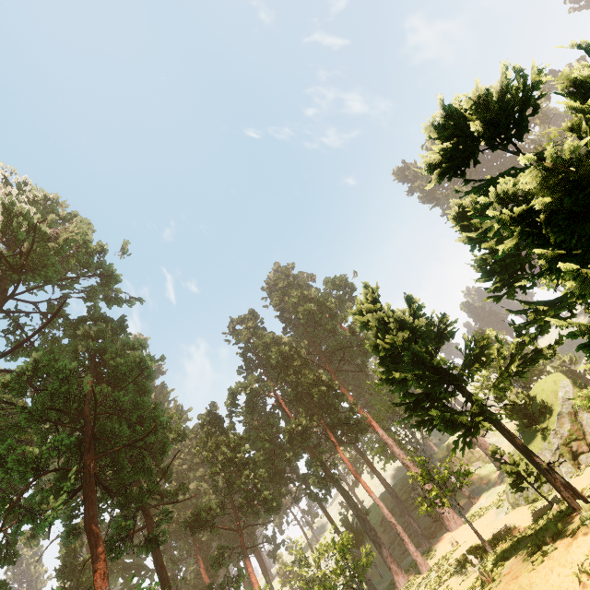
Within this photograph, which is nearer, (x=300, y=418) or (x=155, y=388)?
(x=300, y=418)

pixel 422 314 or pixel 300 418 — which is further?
pixel 300 418

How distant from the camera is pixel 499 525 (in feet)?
63.7

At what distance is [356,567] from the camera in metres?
18.7

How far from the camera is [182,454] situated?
4962 cm

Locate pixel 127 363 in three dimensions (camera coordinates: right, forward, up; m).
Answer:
(-12.54, 22.11, -5.15)

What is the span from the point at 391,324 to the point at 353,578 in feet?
56.6

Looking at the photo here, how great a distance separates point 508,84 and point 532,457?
39.7ft

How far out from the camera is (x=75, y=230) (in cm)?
2350

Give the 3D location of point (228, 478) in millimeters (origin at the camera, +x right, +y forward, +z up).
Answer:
(-6379, 28156, -17554)

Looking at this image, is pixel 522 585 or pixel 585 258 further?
pixel 522 585

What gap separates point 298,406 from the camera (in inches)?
1602

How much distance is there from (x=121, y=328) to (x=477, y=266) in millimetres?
28976

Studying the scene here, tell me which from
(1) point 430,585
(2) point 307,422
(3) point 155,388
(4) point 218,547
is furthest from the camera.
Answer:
(3) point 155,388

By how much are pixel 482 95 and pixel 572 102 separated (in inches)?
55.8

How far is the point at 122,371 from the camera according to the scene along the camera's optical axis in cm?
2142

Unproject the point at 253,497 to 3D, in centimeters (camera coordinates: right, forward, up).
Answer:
(-394, 2833, -1943)

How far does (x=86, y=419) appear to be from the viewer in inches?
771

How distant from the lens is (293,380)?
35.2m

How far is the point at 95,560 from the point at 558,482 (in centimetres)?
1908

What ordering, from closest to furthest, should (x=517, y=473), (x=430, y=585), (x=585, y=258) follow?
(x=585, y=258), (x=517, y=473), (x=430, y=585)

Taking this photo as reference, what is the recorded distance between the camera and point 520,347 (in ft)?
34.9

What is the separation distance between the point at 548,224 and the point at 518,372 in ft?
35.0
